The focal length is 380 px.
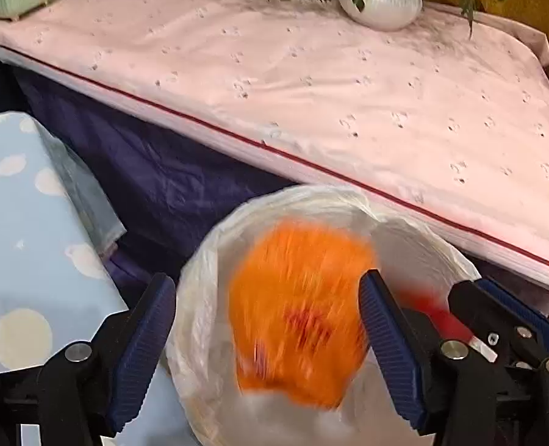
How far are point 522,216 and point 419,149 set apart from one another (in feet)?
0.428

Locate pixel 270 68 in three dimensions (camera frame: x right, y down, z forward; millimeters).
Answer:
(-4, -191, 437)

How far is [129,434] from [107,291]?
111mm

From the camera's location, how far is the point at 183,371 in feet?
0.705

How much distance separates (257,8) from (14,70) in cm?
53.9

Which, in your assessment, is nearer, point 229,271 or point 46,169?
point 229,271

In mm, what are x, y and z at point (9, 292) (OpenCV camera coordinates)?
(-207, 62, 240)

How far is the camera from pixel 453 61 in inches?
21.58

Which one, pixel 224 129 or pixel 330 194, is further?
pixel 224 129

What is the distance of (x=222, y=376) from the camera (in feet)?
0.782

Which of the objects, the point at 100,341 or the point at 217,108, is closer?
the point at 100,341

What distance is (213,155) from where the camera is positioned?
1.248 ft

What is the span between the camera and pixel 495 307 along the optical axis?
0.449 feet

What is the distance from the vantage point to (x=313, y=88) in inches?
16.29

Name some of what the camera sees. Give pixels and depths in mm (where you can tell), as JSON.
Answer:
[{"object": "light blue bench", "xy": [32, 222], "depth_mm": 285}, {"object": "orange wrapper", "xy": [299, 320]}, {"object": "lined bin", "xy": [416, 252], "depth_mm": 321}]

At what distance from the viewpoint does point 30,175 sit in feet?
1.054

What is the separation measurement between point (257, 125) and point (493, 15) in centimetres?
70.5

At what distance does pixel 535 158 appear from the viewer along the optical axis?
0.400 metres
